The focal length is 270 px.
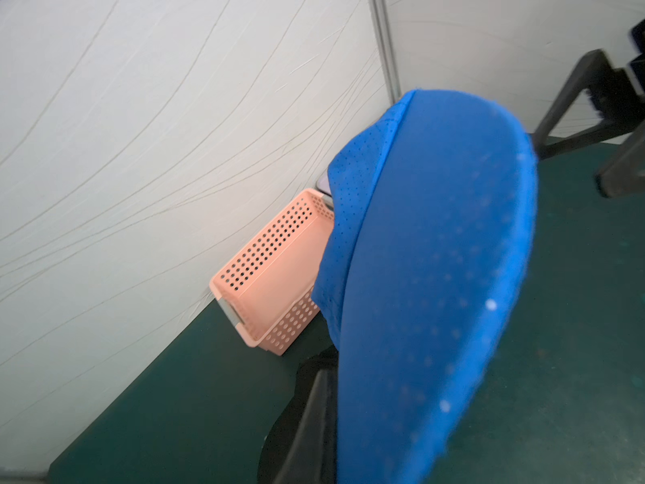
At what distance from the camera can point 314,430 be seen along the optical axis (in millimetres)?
67

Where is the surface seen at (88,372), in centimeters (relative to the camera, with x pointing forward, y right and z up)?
(53.8, -42.7, -22.4)

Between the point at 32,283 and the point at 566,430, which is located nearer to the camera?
the point at 566,430

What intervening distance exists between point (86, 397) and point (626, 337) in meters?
0.880

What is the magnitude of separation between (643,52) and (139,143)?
0.608 metres

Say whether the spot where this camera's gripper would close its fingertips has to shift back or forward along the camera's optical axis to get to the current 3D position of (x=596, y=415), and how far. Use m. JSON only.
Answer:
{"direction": "forward", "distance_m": 0.201}

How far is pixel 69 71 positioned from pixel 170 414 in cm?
53.8

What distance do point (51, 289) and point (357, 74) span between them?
758 mm

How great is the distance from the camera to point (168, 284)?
0.587m

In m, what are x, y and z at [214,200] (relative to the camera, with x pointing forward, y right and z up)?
(0.592, -0.226, 0.084)

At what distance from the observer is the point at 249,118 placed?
57.9cm

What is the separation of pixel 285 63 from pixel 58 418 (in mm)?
768

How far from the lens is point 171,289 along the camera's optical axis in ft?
1.956

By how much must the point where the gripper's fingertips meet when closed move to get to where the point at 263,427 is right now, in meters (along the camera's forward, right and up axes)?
(0.350, -0.098, -0.227)

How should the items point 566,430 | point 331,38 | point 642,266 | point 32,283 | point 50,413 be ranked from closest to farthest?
point 566,430, point 642,266, point 32,283, point 50,413, point 331,38

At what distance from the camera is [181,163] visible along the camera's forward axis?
52.6 cm

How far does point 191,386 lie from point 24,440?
263mm

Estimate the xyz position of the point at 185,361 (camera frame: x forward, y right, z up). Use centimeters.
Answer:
(58.2, -27.6, -22.7)

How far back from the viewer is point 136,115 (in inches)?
18.12

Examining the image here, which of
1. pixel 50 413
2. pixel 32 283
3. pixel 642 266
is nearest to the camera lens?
pixel 642 266

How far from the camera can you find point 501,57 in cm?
55.6

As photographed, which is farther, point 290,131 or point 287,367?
point 290,131

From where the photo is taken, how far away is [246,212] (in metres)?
0.652

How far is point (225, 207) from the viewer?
0.614 m

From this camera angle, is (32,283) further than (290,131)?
No

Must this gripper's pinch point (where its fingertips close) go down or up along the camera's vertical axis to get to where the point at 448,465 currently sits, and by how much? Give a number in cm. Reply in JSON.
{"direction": "down", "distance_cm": 21.0}

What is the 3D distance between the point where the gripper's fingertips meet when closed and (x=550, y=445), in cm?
37.2
